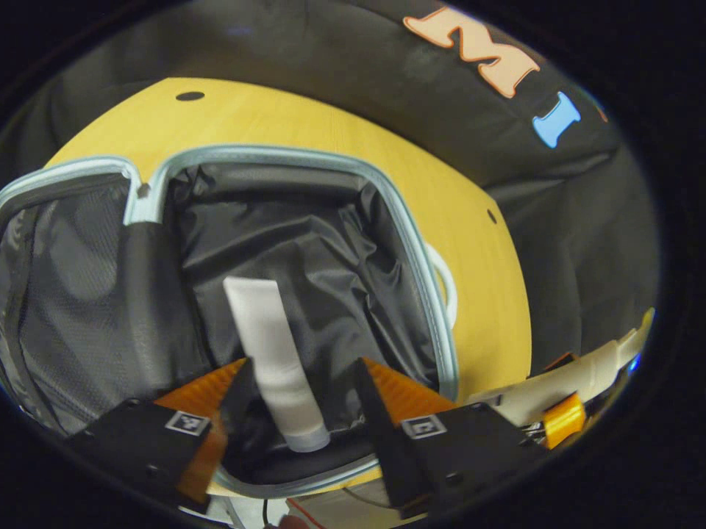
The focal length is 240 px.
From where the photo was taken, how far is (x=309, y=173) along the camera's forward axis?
19.8 centimetres

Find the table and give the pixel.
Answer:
(310, 125)

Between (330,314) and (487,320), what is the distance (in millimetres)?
360

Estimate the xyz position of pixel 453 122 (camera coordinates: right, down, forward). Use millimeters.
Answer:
(277, -404, 456)

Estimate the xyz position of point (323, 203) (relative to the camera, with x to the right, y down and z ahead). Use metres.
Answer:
(-0.029, -0.072, 0.235)

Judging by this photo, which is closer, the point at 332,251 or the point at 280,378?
the point at 280,378

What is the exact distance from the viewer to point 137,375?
6.9cm

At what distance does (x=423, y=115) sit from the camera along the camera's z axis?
44.8 cm

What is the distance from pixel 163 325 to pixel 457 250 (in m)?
0.454

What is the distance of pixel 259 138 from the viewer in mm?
269

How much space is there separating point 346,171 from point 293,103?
0.318 m

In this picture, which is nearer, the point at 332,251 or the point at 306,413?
the point at 306,413

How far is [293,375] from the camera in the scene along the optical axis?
14.0cm

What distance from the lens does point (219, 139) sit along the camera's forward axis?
0.231 metres

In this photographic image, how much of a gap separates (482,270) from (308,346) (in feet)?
1.409

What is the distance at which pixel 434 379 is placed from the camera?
0.175 metres

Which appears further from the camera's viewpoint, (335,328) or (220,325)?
(335,328)

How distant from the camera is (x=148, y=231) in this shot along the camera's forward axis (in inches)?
3.92
